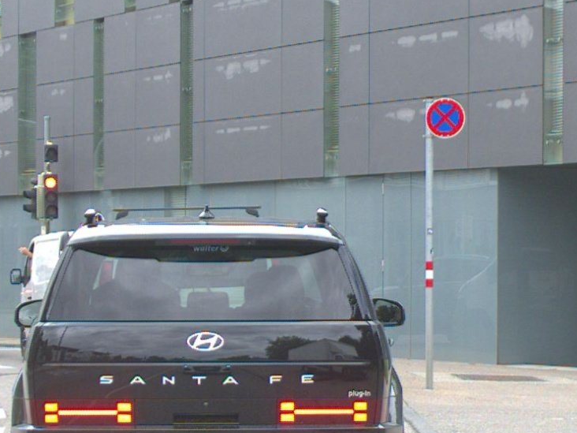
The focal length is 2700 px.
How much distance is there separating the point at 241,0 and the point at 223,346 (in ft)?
113

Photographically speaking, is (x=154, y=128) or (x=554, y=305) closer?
(x=554, y=305)

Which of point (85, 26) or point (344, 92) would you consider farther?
point (85, 26)

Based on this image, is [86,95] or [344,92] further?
[86,95]

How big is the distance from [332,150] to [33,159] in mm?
13424

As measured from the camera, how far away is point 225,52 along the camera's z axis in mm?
46833

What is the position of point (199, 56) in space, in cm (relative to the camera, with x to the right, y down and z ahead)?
(-155, -279, 4748)

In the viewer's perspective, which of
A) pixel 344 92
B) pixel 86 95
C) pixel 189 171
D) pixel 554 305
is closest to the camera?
pixel 554 305

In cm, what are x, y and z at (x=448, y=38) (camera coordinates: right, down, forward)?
(234, -258, 3954)

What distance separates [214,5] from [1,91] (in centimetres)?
1046

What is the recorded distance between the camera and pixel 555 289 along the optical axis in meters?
38.2

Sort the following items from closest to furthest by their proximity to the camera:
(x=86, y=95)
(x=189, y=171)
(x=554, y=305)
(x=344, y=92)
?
(x=554, y=305)
(x=344, y=92)
(x=189, y=171)
(x=86, y=95)

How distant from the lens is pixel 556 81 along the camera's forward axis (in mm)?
36942

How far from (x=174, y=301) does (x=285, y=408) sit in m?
2.13

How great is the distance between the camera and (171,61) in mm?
48951

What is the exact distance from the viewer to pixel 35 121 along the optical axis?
54.8 m

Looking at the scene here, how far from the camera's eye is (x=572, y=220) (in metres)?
38.4

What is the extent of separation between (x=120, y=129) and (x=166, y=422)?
3944cm

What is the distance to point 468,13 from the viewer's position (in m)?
39.1

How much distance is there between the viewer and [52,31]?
5440cm

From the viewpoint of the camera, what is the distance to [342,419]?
39.3ft

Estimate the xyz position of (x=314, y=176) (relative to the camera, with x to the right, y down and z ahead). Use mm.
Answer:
(417, -647, 43569)

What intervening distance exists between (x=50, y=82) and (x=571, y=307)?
19090 mm
